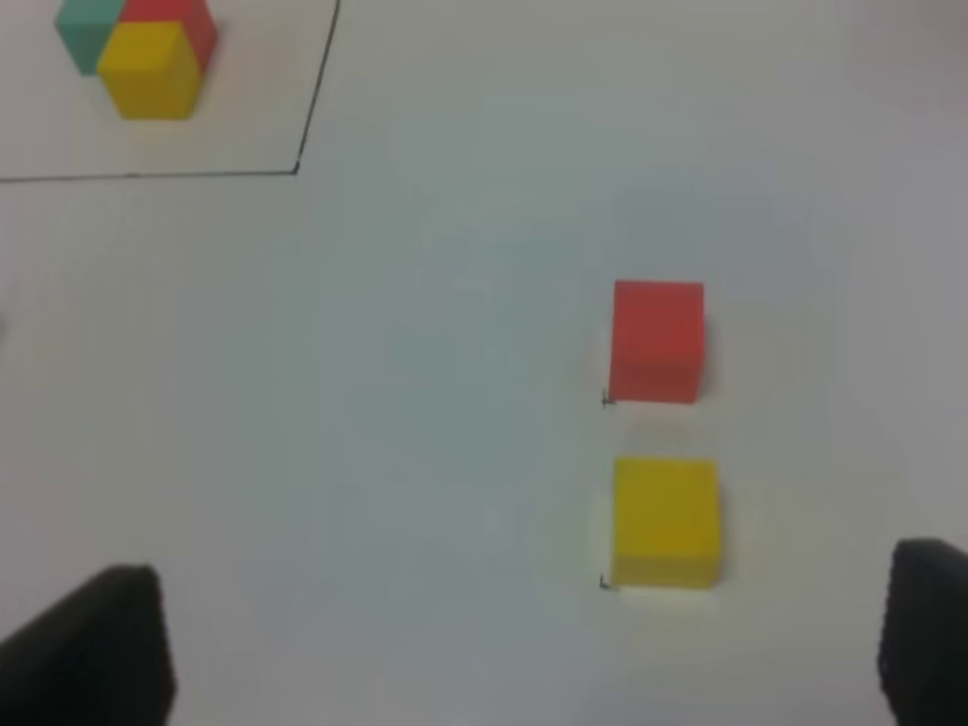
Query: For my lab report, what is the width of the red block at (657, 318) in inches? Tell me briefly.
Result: I'd say 1.5 in.
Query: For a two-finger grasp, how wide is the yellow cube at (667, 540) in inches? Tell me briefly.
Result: Somewhere near 1.6 in.
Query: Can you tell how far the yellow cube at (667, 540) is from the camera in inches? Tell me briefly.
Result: It's about 13.9 in away.
